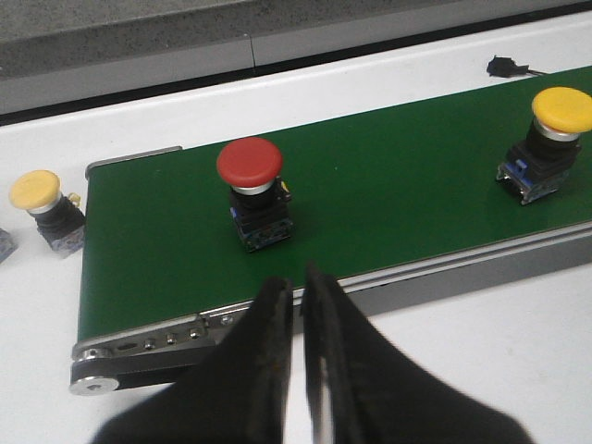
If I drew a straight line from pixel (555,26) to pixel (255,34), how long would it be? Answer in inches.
Best guess: 14.7 inches.
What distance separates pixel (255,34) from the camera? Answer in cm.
Estimated at 50.1 centimetres.
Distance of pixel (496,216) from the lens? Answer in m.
Roughly 0.318 metres.
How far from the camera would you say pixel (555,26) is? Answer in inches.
Pixel (555,26) sits about 22.4 inches away.
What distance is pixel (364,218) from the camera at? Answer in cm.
Pixel (364,218) sits about 32.5 centimetres away.
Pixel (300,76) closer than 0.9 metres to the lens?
yes
